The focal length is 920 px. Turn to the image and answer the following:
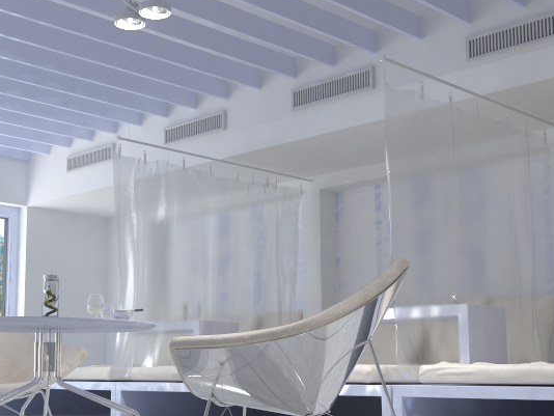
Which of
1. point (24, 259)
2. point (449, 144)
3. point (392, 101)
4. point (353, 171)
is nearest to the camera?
point (392, 101)

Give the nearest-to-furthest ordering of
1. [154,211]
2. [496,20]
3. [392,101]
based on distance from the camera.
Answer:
[392,101] → [496,20] → [154,211]

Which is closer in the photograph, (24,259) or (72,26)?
(72,26)

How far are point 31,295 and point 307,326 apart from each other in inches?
253

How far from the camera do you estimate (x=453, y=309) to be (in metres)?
5.07

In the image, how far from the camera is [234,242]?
276 inches

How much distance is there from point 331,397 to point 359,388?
152 cm

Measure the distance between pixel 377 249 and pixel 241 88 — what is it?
1698 mm

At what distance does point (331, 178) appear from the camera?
301 inches

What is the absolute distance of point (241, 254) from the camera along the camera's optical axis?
702 centimetres

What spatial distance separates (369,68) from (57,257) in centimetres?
429

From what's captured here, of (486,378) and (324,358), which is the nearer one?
(324,358)

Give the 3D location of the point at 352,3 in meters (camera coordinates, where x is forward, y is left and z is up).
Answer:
(5.46, -0.43, 1.18)

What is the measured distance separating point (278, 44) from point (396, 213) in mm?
1764

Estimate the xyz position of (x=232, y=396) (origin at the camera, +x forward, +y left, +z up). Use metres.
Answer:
(3.09, 0.15, -0.64)

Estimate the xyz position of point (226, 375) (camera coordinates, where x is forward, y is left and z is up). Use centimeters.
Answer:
(299, 16, -55)

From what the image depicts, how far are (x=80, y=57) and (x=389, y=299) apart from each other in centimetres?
363

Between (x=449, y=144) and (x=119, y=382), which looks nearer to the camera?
(x=449, y=144)

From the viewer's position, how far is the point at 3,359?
4.38m

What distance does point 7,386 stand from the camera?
3.90 metres

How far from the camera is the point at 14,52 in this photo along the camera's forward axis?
6.15 m

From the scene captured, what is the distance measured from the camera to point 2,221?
1070 centimetres

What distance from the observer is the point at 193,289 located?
6634mm
